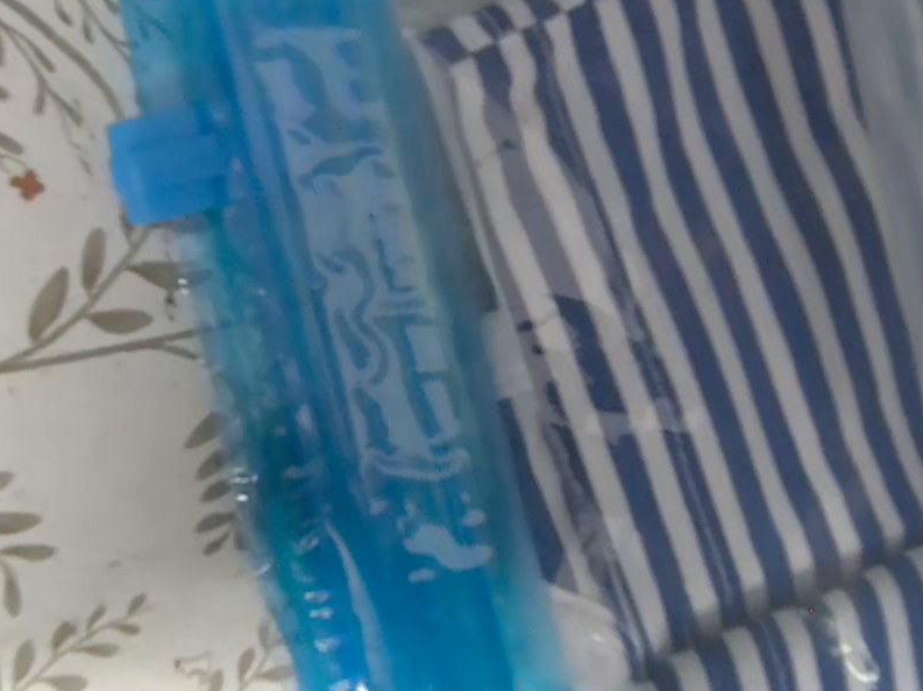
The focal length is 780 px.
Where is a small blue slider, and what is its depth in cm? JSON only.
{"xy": [157, 172], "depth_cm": 11.2}
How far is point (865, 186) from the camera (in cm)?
14.8
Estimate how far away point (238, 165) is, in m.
0.115
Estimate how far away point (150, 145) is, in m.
0.111
